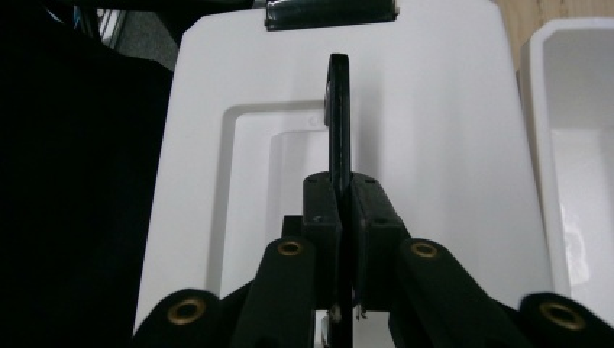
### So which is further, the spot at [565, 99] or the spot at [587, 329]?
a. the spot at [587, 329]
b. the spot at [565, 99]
b

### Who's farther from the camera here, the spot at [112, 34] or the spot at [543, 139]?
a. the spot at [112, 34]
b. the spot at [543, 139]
a

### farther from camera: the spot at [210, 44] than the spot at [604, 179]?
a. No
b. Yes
a

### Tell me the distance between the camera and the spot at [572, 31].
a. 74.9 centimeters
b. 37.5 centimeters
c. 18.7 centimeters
c

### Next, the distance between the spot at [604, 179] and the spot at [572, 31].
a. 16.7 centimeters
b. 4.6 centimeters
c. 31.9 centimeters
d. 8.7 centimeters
a

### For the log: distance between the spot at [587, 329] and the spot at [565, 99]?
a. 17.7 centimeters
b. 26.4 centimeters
b

